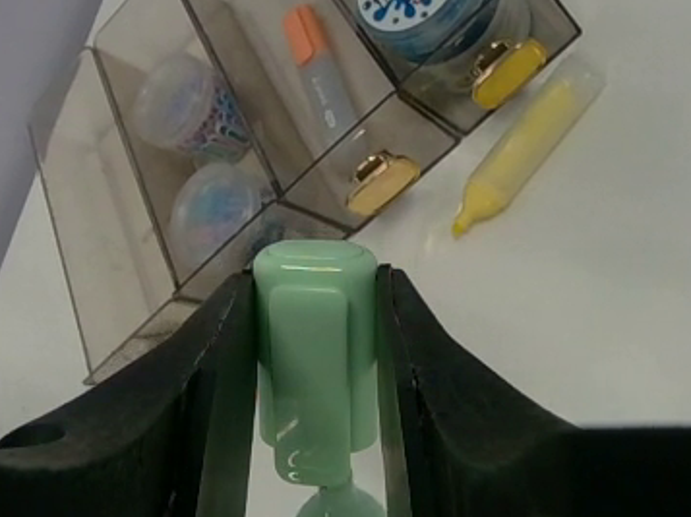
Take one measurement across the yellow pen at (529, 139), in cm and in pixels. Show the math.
True span ≈ 10.2 cm
Edge pixels: (453, 233), (591, 65)
Apparent span = √((591 − 453)² + (233 − 65)²) = 217 px
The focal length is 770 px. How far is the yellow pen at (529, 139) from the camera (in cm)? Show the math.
Distance from the camera = focal length × true span / apparent span = 770 × 10.2 / 217 = 36.2 cm
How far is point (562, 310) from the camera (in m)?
0.338
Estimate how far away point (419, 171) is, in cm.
39.9
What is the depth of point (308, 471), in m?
0.149
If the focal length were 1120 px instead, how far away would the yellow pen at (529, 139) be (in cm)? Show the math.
Distance from the camera = focal length × true span / apparent span = 1120 × 10.2 / 217 = 52.6 cm
